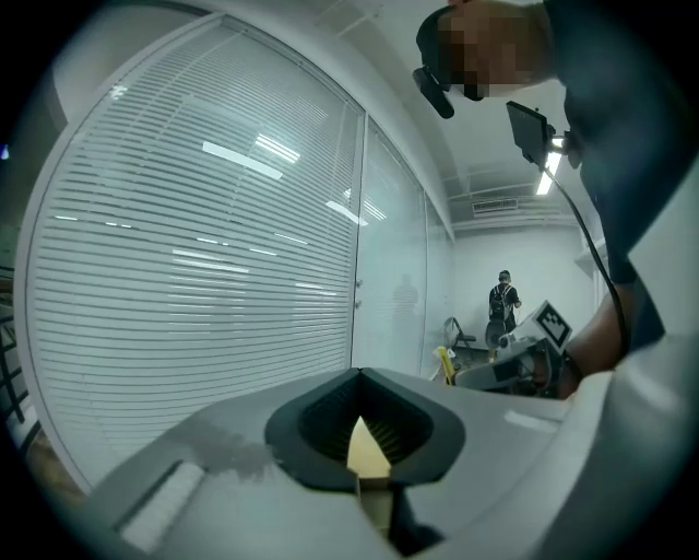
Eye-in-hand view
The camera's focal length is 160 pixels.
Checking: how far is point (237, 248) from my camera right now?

The camera sees point (237, 248) at a depth of 42.6 cm.

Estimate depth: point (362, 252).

The distance between the camera and point (362, 252) comes out to 85.2 cm.

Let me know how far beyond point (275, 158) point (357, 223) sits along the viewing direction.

Measured from the camera, point (357, 223) sits behind point (275, 158) by 33.8 cm.

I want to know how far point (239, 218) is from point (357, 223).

Point (239, 218) and point (357, 223) are 55.9 cm apart.

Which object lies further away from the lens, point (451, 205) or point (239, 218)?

Between point (451, 205) and point (239, 218), the greater distance from the camera belongs to point (451, 205).

